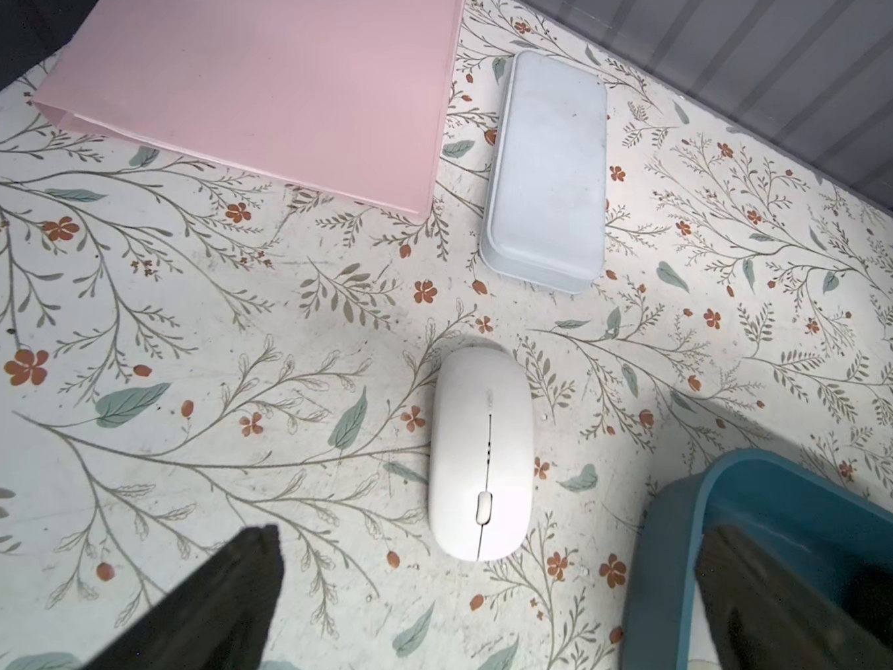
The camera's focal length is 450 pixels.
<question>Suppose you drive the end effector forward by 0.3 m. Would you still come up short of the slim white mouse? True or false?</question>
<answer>false</answer>
